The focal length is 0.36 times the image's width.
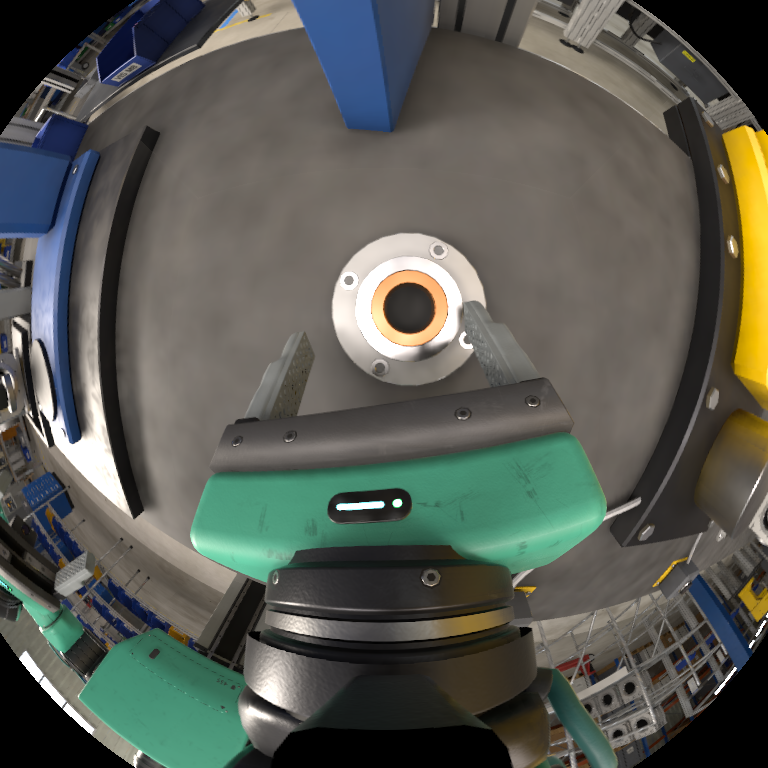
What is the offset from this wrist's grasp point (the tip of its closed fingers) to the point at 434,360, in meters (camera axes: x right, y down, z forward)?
(0.035, 0.016, 0.033)

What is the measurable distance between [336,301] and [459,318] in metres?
0.09

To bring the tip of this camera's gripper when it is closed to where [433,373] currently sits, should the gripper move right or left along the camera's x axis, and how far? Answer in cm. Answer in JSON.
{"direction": "right", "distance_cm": 3.5}

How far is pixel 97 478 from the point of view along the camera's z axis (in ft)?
0.88

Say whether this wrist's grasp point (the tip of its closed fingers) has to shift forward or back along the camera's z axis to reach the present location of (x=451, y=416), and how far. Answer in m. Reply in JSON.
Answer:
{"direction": "back", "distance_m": 0.089}

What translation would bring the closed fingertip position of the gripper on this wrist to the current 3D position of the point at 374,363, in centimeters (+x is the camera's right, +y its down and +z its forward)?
(-0.7, 1.8, 3.6)

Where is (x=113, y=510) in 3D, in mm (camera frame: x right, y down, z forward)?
(-3091, 1445, 1808)

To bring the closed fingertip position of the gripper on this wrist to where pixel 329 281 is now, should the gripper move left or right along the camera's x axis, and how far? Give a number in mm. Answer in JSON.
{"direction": "left", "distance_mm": 41}

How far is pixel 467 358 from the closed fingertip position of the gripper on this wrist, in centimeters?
6.9

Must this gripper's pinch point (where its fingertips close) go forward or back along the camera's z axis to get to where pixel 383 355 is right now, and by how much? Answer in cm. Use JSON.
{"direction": "forward", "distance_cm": 3.5}

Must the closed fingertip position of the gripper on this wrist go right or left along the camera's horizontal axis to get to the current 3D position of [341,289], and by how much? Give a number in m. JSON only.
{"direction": "left", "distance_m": 0.031}

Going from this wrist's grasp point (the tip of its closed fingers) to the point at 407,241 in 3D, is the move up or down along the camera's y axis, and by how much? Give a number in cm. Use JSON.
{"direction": "up", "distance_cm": 6.7}

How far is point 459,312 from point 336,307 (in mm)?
86

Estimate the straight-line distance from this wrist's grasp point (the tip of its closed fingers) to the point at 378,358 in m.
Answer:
0.04

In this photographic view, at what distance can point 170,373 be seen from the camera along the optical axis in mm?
228

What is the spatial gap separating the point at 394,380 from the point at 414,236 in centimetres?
10.5

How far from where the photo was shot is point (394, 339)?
0.16 metres

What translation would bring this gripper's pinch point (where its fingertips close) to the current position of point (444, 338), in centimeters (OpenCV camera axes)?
(3.9, 0.3, 1.5)

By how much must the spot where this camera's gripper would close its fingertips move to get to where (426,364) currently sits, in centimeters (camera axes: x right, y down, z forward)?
(3.0, 1.9, 3.4)

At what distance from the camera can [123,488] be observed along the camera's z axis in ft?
0.85
